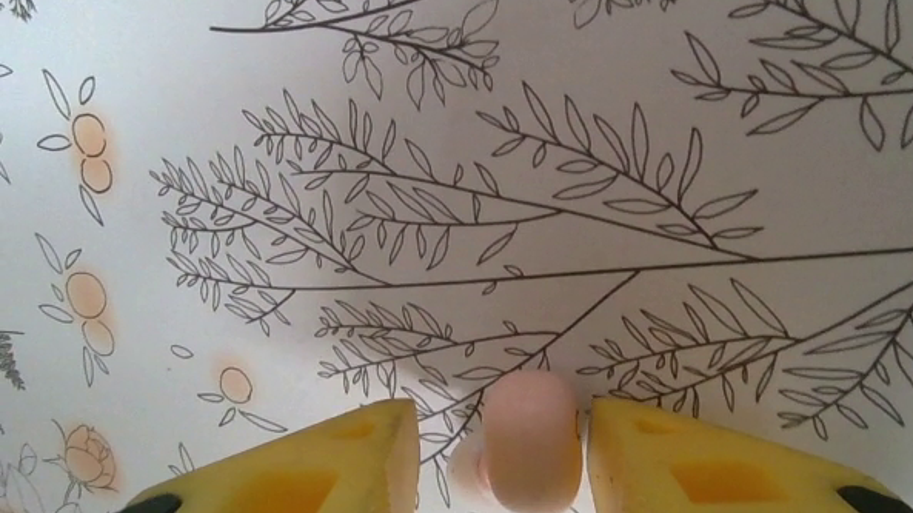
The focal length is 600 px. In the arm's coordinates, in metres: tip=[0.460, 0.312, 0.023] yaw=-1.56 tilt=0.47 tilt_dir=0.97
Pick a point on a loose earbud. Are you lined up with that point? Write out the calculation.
Loose earbud: pixel (531, 442)
Spot straight below the gripper: (504, 424)
Offset right in the picture ≈ 0.005 m
Offset up in the picture ≈ -0.001 m
Picture right, in the arm's axes = (cos(yaw), sin(yaw)) = (cos(-1.56), sin(-1.56)) = (0.011, -1.000)
Picture up, in the arm's axes = (-sin(yaw), cos(yaw)) = (1.000, 0.011)
Move = offset right · picture right + offset up · picture up = 0.005 · (0.011, -1.000) + (-0.001) · (1.000, 0.011) = (-0.001, -0.005) m
New position = tip + move = (0.460, 0.312) + (-0.001, -0.005) = (0.459, 0.307) m
Length of the move = √((-0.001)² + (-0.005)²) = 0.005 m
Lined up (within 0.02 m)? 0.005 < 0.02, so yes
